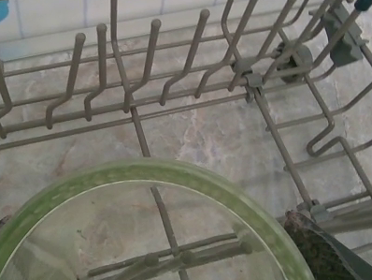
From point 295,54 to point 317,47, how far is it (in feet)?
0.278

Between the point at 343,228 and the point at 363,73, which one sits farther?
the point at 363,73

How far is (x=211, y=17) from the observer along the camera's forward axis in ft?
1.166

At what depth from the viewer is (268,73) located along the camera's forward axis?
0.261 metres

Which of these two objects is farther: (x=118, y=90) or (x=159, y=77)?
(x=118, y=90)

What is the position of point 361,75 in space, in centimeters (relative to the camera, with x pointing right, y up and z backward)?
(15.9, 5.9, -34.7)

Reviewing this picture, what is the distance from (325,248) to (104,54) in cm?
13.6

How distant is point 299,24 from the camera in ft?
1.198

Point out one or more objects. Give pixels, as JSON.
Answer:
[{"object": "pale green cup", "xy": [149, 259]}]

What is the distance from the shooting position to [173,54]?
1.041ft

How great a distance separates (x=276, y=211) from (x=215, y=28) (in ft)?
0.573

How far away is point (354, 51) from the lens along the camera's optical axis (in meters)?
0.241

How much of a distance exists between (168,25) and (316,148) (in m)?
0.168

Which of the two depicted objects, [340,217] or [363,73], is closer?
[340,217]

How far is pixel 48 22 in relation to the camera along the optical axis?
0.320 metres

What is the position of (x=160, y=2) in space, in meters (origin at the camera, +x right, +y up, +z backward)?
(-0.024, 0.131, -0.341)

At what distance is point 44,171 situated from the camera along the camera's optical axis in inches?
10.02

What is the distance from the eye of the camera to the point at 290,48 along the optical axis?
0.937ft
